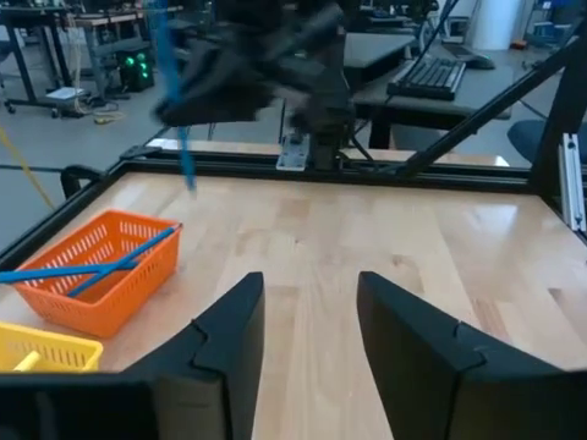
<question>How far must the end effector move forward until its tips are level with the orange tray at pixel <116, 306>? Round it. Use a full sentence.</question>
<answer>To be level with the orange tray at pixel <116, 306>, the gripper must still advance 9 inches.</answer>
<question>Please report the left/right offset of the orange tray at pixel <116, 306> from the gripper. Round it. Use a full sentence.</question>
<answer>To line the gripper up with the orange tray at pixel <116, 306>, it needs to move 7 inches to the left.</answer>
